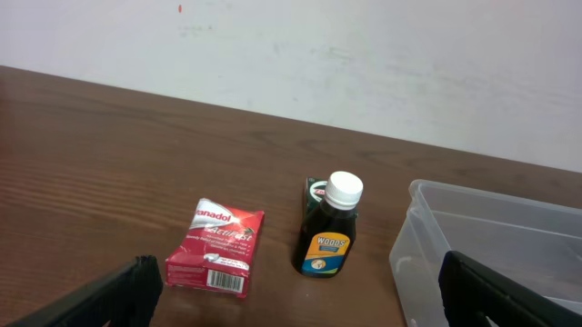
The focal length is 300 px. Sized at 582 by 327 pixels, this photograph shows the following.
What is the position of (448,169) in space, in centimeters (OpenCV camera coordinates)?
(29.9, 1.0, 56.5)

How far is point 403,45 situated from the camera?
1.728 ft

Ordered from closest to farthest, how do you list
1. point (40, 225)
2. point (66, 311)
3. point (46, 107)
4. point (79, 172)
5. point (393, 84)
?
point (66, 311), point (40, 225), point (79, 172), point (46, 107), point (393, 84)

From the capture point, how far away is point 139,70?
0.559 m

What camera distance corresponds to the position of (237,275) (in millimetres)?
245

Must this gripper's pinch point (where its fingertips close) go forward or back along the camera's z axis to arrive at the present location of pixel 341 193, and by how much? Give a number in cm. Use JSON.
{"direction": "forward", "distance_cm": 14.9}

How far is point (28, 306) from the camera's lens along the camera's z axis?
0.728ft

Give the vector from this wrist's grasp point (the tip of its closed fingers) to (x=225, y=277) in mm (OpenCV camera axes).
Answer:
(-56, 62, 153)

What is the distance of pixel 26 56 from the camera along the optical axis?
54.8cm

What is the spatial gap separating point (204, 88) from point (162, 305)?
43.1 centimetres

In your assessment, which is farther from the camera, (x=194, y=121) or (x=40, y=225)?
(x=194, y=121)

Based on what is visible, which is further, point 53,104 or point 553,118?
point 553,118

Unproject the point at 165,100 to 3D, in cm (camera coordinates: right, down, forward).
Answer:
(-24.7, -12.5, 57.3)

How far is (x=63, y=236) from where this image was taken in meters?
0.278

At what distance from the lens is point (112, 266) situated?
0.863ft

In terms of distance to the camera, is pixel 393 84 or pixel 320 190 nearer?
pixel 320 190

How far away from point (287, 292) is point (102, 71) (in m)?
0.548

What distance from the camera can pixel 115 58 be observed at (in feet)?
1.795

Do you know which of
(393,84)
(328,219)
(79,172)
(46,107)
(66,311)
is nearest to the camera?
(66,311)

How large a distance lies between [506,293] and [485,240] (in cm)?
32.0

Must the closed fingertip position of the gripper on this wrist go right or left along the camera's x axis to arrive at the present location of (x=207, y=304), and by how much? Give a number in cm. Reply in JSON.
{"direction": "left", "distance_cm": 7.2}

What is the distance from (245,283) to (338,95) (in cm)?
42.5

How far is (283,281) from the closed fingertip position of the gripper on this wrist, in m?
0.206

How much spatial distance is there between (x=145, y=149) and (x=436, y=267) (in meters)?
0.392

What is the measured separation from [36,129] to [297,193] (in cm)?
37.9

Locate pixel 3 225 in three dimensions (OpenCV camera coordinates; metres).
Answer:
(-0.273, 0.058, 0.276)

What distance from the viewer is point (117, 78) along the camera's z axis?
1.863 ft
